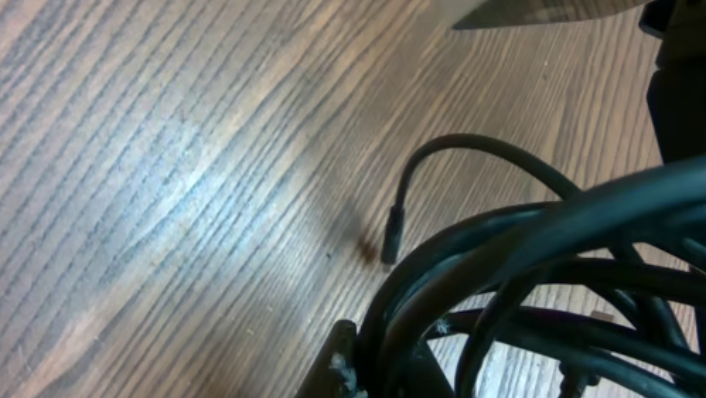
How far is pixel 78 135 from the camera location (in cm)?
21.0

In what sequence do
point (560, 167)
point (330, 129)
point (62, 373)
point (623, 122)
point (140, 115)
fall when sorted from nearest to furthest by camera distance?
1. point (62, 373)
2. point (140, 115)
3. point (330, 129)
4. point (560, 167)
5. point (623, 122)

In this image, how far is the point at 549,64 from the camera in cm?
29.4

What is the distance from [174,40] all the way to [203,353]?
0.149 meters

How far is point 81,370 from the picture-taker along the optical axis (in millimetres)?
194

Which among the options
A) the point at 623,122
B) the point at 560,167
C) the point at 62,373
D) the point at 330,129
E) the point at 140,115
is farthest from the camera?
the point at 623,122

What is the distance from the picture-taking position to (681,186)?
57 millimetres

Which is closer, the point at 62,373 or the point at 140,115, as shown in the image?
the point at 62,373

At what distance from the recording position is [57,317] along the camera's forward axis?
0.642 ft

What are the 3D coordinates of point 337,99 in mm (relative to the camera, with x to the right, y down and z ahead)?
(-8, -53, 248)

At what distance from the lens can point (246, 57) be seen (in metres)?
0.238

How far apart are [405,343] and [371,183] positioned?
167mm

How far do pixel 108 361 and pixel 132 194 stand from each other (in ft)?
0.230

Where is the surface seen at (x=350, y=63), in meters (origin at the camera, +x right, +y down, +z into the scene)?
(-0.001, -0.076, 0.254)

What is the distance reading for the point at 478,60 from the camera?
0.915ft

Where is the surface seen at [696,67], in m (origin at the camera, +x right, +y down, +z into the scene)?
(0.079, -0.030, 0.098)

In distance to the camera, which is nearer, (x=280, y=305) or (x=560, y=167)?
(x=280, y=305)

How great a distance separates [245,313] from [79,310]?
6.6cm

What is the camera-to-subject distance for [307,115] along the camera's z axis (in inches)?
9.50

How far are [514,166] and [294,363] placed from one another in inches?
6.52

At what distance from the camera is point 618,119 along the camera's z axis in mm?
302

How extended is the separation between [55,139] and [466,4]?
0.195 metres

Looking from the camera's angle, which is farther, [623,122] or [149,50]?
[623,122]
